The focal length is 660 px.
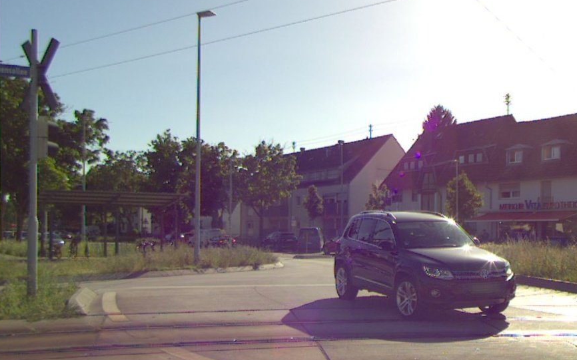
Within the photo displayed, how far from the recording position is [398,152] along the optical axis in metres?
74.9

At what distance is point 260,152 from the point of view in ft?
225

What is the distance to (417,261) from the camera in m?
10.2

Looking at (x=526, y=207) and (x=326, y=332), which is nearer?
(x=326, y=332)

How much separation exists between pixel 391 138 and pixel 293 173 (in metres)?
13.8

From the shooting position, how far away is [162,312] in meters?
10.5

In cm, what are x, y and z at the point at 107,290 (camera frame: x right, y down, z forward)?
(-361, 217, 1374)

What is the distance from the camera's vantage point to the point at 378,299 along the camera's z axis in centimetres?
1168

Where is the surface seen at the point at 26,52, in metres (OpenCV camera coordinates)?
(-4.52, -2.12, 12.34)

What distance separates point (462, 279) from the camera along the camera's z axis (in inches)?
389

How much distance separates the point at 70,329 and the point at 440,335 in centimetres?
500

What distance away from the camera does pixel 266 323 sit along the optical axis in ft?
31.1

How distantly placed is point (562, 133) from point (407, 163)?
702 inches

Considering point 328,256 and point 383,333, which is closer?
point 383,333

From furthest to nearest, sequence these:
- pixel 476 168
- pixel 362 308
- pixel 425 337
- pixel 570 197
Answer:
pixel 476 168, pixel 570 197, pixel 362 308, pixel 425 337

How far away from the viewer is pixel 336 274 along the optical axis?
41.9ft

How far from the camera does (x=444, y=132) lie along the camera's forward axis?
64.2m

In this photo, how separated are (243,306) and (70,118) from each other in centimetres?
3989

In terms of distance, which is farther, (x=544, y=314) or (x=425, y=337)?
(x=544, y=314)

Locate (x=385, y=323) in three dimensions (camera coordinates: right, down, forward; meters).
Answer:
(1.40, 1.98, 9.24)

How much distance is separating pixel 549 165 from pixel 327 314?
41.7 metres

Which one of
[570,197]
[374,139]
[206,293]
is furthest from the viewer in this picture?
[374,139]

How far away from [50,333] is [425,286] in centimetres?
531
